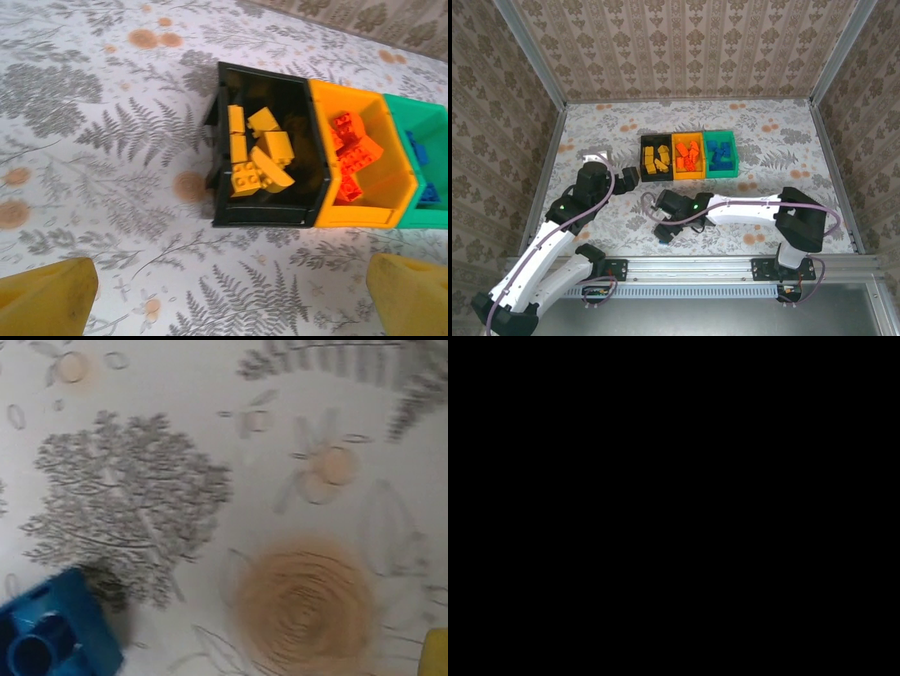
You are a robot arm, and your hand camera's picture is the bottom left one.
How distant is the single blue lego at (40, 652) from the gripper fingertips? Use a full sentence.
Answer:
The separation between the fingertips and the single blue lego at (40, 652) measures 6 cm.
